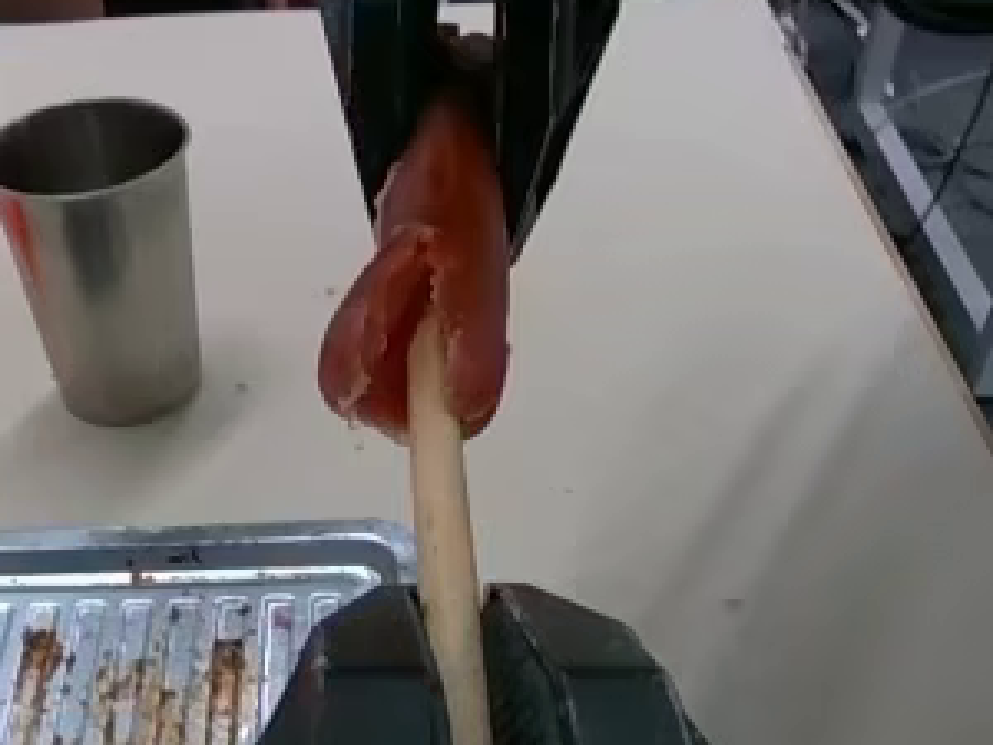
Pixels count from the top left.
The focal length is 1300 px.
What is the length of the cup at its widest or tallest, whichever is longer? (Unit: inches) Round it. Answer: 4
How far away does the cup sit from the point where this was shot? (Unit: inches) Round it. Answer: 15
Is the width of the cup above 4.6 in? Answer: Nope
